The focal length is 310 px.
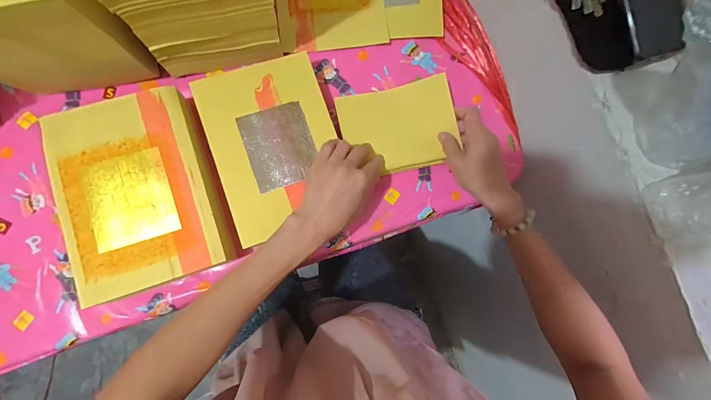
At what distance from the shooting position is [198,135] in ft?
1.284

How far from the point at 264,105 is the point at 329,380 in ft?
1.096

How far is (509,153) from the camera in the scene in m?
0.484

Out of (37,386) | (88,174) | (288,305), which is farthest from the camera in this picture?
(37,386)

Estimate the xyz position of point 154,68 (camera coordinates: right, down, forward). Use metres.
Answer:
(-0.268, -0.175, 0.408)

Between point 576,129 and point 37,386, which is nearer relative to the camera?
point 576,129

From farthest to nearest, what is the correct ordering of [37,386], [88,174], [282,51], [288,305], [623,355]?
[37,386] > [288,305] > [282,51] > [88,174] > [623,355]

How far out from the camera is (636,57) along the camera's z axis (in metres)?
0.329

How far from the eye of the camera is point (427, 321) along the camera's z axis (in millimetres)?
1231

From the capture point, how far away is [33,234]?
0.394 m

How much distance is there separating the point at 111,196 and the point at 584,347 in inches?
21.92

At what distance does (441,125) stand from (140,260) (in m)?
0.414

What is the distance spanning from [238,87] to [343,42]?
0.576 ft

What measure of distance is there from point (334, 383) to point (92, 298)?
0.287 m

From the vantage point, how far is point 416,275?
1.206m

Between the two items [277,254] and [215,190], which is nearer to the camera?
[277,254]

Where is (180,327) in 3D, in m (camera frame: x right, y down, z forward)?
(-0.155, 0.113, 0.271)

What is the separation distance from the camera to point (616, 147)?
0.352 meters

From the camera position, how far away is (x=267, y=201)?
1.287ft

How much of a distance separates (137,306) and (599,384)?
538 mm

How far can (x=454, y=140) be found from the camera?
41.2cm

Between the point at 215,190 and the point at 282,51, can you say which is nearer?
the point at 215,190

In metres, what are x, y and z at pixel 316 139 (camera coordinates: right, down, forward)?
(-0.052, -0.082, 0.411)
